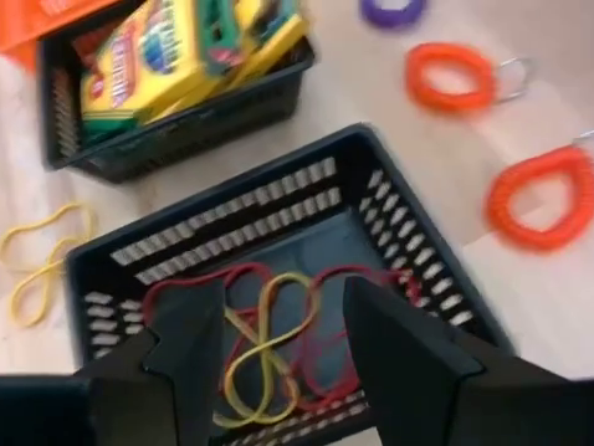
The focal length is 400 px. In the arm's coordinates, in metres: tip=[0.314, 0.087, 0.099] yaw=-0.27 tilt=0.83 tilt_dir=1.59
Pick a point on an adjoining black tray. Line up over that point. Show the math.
Adjoining black tray: at (321, 210)
Going straight down, the gripper lands at: (326, 342)
Offset right in the image ≈ 0.003 m
Offset up in the image ≈ 0.066 m
Image right, in the arm's axes = (cos(yaw), sin(yaw)) = (cos(-0.27), sin(-0.27)) = (0.964, -0.267)
Image up, in the arm's axes = (-sin(yaw), cos(yaw)) = (0.267, 0.964)
Move = offset right * image right + offset up * image up = 0.003 * (0.964, -0.267) + 0.066 * (0.267, 0.964) = (0.021, 0.063) m
Target = tip + move = (0.314, 0.087) + (0.021, 0.063) = (0.335, 0.150) m
Distance to move = sqrt(0.021^2 + 0.063^2) = 0.066 m
Lined up already (within 0.02 m)? 0.066 >= 0.02, so no
